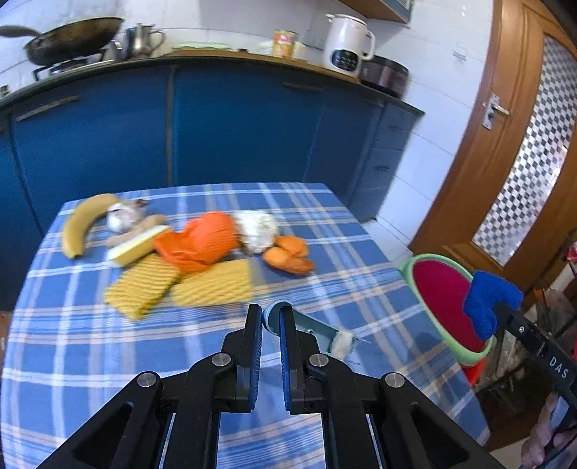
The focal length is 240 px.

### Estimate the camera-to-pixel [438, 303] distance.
Roughly 0.477 m.

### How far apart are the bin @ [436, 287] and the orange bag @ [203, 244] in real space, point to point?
My estimate is 0.495 m.

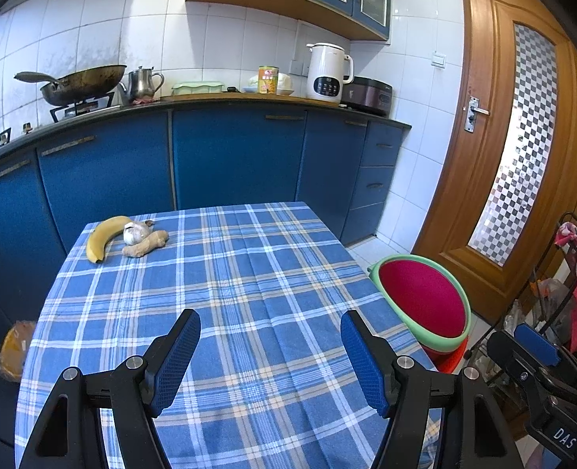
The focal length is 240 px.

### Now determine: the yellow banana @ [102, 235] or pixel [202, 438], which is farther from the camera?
The more distant is the yellow banana @ [102, 235].

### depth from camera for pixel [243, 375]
I'd estimate 0.228 m.

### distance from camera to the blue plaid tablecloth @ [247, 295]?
Roughly 0.331 m from the viewpoint.

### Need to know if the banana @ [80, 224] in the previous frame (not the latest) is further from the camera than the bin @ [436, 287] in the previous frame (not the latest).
No

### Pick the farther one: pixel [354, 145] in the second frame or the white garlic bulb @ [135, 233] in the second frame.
Pixel [354, 145] in the second frame is more distant.

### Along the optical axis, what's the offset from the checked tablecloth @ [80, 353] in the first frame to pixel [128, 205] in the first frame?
Depth difference is 0.141 m.

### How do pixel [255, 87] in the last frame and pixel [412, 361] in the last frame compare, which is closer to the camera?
The closer one is pixel [412, 361] in the last frame.

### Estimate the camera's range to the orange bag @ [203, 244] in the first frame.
I'd say 0.256 m.

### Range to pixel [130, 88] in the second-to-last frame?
The camera is 0.354 m from pixel [130, 88] in the second-to-last frame.

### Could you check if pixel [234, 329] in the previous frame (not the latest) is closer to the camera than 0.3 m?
Yes

